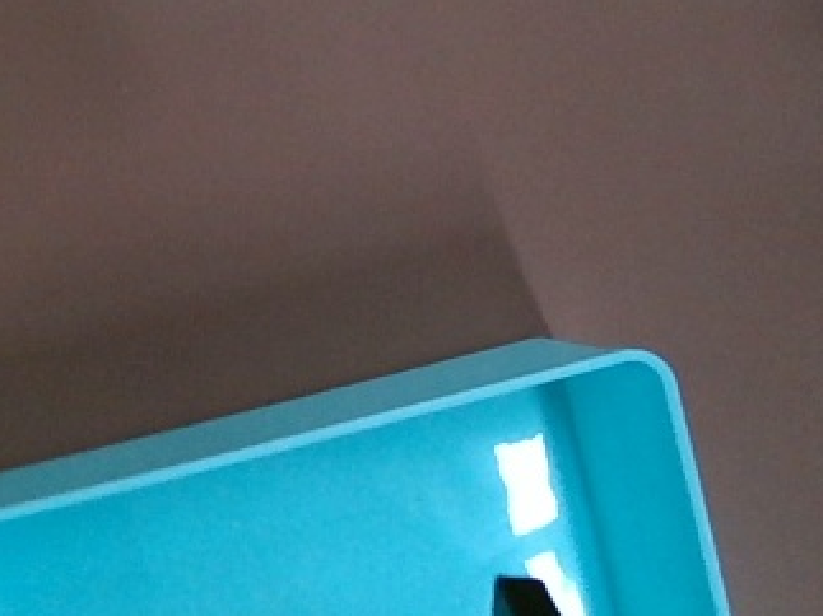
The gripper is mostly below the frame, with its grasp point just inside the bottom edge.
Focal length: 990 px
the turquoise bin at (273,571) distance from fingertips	27.6 centimeters.
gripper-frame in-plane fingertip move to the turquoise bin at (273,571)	Right: 1.2 centimeters, down: 11.4 centimeters.
